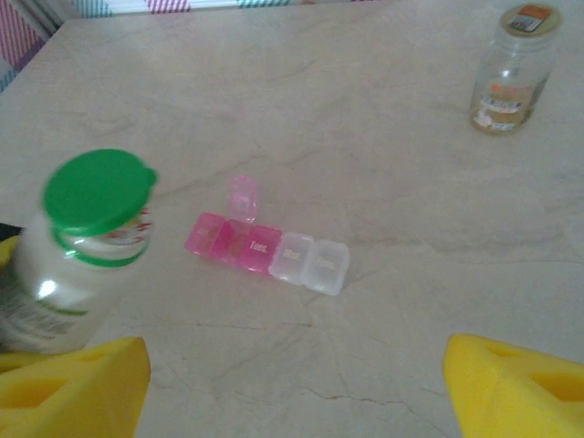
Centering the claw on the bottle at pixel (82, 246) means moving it 7.9 cm to the left and 0.4 cm up.
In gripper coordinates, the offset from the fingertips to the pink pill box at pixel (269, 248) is 1.7 cm to the left, 8.0 cm down and 18.8 cm forward.
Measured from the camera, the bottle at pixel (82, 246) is 13.4 cm away.
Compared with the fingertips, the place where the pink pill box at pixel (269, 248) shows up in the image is higher.
